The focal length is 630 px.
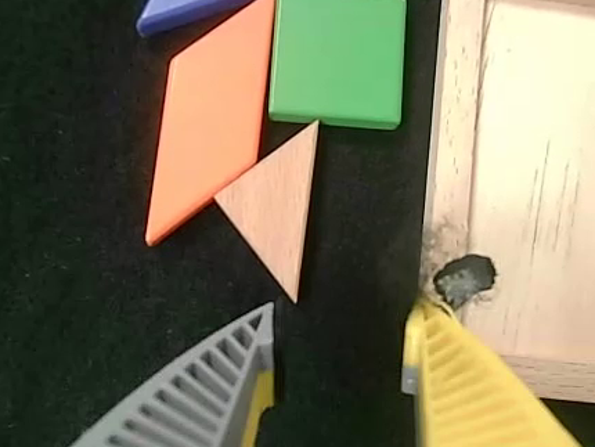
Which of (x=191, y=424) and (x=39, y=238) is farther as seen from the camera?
(x=39, y=238)

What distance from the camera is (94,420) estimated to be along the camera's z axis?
16.3 centimetres

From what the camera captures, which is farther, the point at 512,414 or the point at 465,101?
the point at 465,101

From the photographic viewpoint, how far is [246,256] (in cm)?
16.7

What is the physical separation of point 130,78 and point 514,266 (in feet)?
0.376

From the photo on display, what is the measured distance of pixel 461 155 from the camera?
16.6 centimetres

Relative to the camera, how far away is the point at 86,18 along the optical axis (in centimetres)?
17.4

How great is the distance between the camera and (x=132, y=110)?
17.2cm

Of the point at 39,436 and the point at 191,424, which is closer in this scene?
the point at 191,424

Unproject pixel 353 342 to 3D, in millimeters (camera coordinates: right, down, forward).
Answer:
(15, 31, 166)

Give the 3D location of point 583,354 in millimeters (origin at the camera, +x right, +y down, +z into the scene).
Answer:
(75, 34, 163)

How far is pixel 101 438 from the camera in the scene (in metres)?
0.091

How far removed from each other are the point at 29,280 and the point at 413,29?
123 millimetres

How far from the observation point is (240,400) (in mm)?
104

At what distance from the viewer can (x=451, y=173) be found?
0.165 metres

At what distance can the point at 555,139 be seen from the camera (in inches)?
6.68

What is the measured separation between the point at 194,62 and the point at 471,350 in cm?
10.0

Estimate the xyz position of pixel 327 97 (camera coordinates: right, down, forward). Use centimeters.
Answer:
(0.8, -3.3, 16.4)

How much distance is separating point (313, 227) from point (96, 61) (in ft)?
0.244

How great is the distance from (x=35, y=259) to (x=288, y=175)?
70mm

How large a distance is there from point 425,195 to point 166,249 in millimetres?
71
